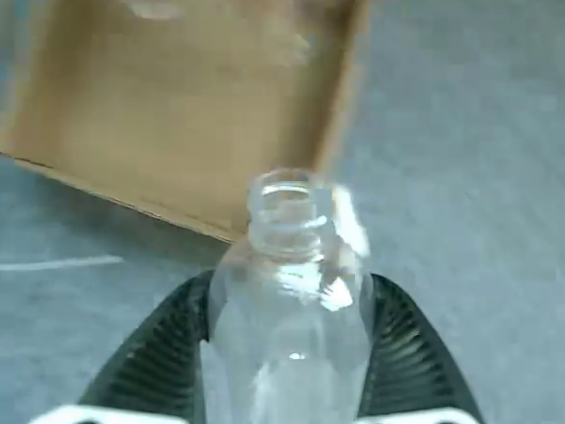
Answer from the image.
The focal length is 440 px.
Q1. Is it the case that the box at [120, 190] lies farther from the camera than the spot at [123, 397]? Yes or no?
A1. Yes

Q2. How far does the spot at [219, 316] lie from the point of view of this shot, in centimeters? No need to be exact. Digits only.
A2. 11

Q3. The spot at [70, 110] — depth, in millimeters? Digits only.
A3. 249

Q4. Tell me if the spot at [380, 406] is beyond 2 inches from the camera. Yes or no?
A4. Yes

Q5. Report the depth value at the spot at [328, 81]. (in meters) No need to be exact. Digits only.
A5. 0.26

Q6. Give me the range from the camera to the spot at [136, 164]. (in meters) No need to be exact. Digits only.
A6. 0.25

